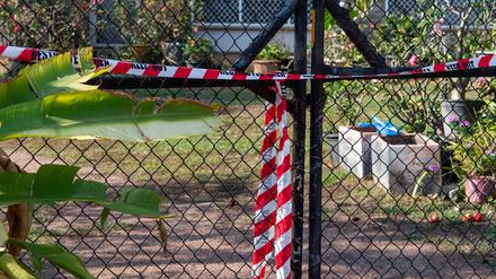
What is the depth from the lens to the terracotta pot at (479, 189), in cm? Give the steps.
Edges: (463, 189), (494, 189)
Actual size across the line of sight ≈ 21.8 cm
Apparent size = 494 − 463 = 31 px
Focal length ≈ 870 px
Distance from the camera = focal length × actual size ÷ apparent size = 870 × 21.8 ÷ 31 = 611.8 cm
